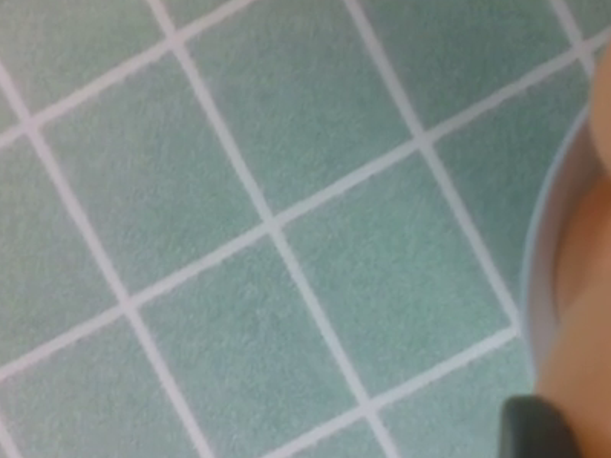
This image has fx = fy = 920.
How far from the camera would you say the spot at (58, 236) is?

In camera coordinates, the spot at (58, 236) has a depth of 8.9 inches.

The spot at (112, 115) closer than 4 inches to the lens? (yes/no)

No.

Depth of the bowl @ (536, 271) from the viewer?

The bowl @ (536, 271) lies at roughly 6.5 inches from the camera.

How much distance separates the camera from the spot at (313, 256)?

The distance from the camera to the spot at (313, 256) comes out to 8.4 inches.

